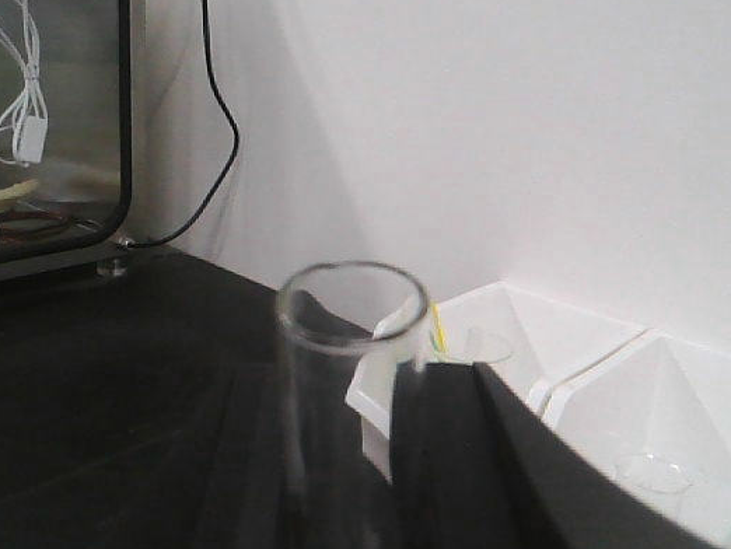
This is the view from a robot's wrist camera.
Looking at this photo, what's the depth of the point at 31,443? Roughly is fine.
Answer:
23 in
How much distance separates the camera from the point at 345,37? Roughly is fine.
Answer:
33 in
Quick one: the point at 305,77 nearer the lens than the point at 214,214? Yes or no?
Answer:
yes
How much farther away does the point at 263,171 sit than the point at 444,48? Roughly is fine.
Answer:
9 in
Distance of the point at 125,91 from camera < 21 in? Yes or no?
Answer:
no
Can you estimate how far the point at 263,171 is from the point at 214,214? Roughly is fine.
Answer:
5 in
